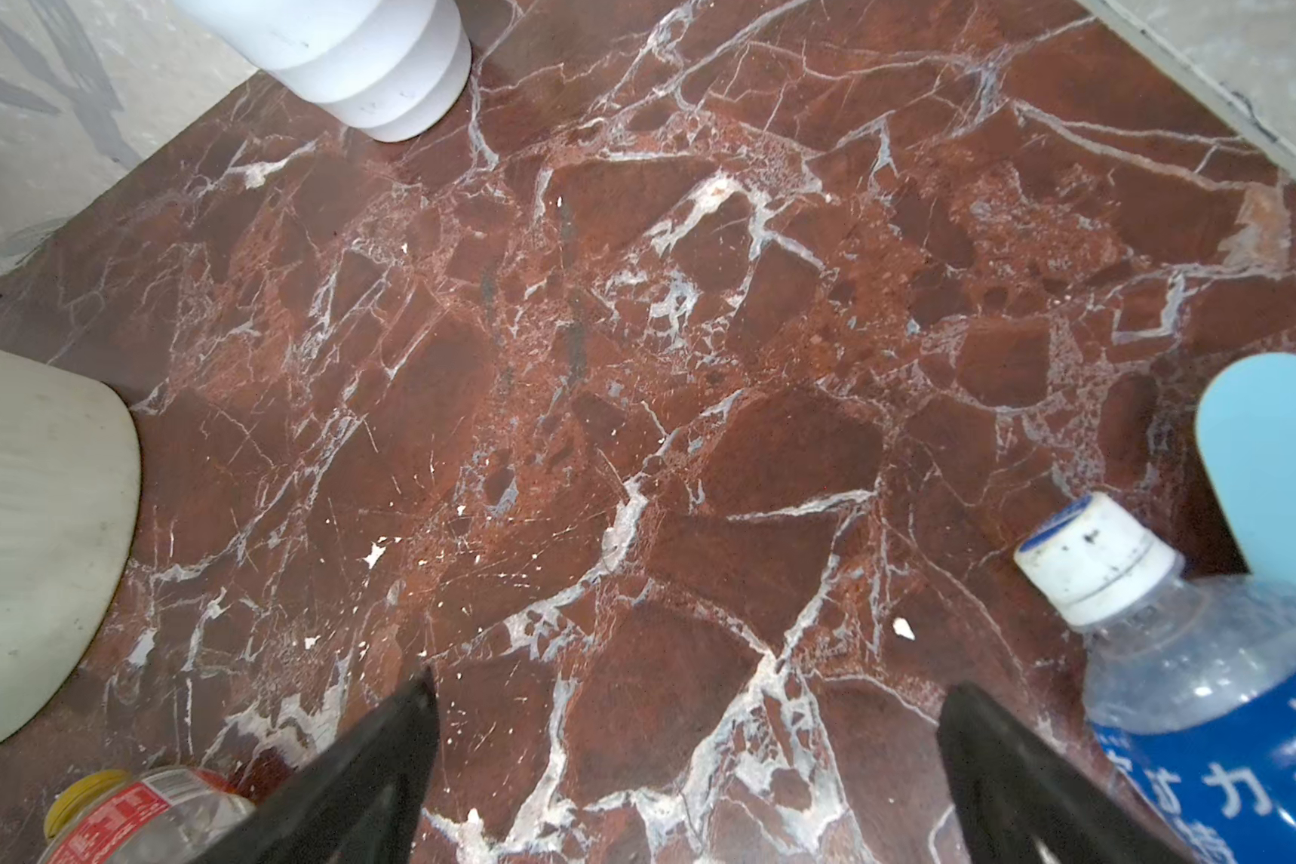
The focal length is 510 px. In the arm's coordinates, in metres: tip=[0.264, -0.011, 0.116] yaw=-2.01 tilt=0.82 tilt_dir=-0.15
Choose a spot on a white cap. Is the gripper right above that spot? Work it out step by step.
White cap: pixel (1094, 560)
Going straight down, the gripper lands at: (761, 646)
Gap right in the picture ~ 0.096 m
Gap up in the picture ~ 0.025 m
Picture right, in the arm's axes = (cos(yaw), sin(yaw)) = (cos(-2.01), sin(-2.01)) = (-0.425, -0.905)
Picture up, in the arm's axes = (-sin(yaw), cos(yaw)) = (0.905, -0.425)
Move = gap right * picture right + gap up * picture up = 0.096 * (-0.425, -0.905) + 0.025 * (0.905, -0.425) = (-0.018, -0.098) m
New position = tip + move = (0.264, -0.011) + (-0.018, -0.098) = (0.246, -0.109) m
Length of the move = sqrt((-0.018)**2 + (-0.098)**2) = 0.100 m
Lined up (within 0.02 m)? 0.100 >= 0.02, so no
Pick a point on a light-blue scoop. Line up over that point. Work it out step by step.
Light-blue scoop: pixel (1281, 428)
Going straight down, the gripper lands at: (761, 646)
Gap right in the picture ~ 0.160 m
Gap up in the picture ~ 0.061 m
Picture right, in the arm's axes = (cos(yaw), sin(yaw)) = (cos(-2.01), sin(-2.01)) = (-0.425, -0.905)
Picture up, in the arm's axes = (-sin(yaw), cos(yaw)) = (0.905, -0.425)
Move = gap right * picture right + gap up * picture up = 0.160 * (-0.425, -0.905) + 0.061 * (0.905, -0.425) = (-0.013, -0.171) m
New position = tip + move = (0.264, -0.011) + (-0.013, -0.171) = (0.251, -0.182) m
Length of the move = sqrt((-0.013)**2 + (-0.171)**2) = 0.171 m
Lined up before moving (within 0.02 m)? 0.171 >= 0.02, so no
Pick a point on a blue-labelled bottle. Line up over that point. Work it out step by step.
Blue-labelled bottle: pixel (1251, 699)
Going straight down, the gripper lands at: (761, 646)
Gap right in the picture ~ 0.114 m
Gap up in the picture ~ -0.003 m
Picture right, in the arm's axes = (cos(yaw), sin(yaw)) = (cos(-2.01), sin(-2.01)) = (-0.425, -0.905)
Picture up, in the arm's axes = (-sin(yaw), cos(yaw)) = (0.905, -0.425)
Move = gap right * picture right + gap up * picture up = 0.114 * (-0.425, -0.905) + (-0.003) * (0.905, -0.425) = (-0.051, -0.102) m
New position = tip + move = (0.264, -0.011) + (-0.051, -0.102) = (0.213, -0.113) m
Length of the move = sqrt((-0.051)**2 + (-0.102)**2) = 0.114 m
Lined up before moving (within 0.02 m)? 0.114 >= 0.02, so no
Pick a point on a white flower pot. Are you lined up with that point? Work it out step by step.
White flower pot: pixel (350, 29)
Going straight down, the gripper lands at: (761, 646)
Gap right in the picture ~ -0.178 m
Gap up in the picture ~ 0.271 m
Picture right, in the arm's axes = (cos(yaw), sin(yaw)) = (cos(-2.01), sin(-2.01)) = (-0.425, -0.905)
Picture up, in the arm's axes = (-sin(yaw), cos(yaw)) = (0.905, -0.425)
Move = gap right * picture right + gap up * picture up = -0.178 * (-0.425, -0.905) + 0.271 * (0.905, -0.425) = (0.321, 0.046) m
New position = tip + move = (0.264, -0.011) + (0.321, 0.046) = (0.585, 0.035) m
Length of the move = sqrt(0.321**2 + 0.046**2) = 0.324 m
Lined up (within 0.02 m)? 0.324 >= 0.02, so no
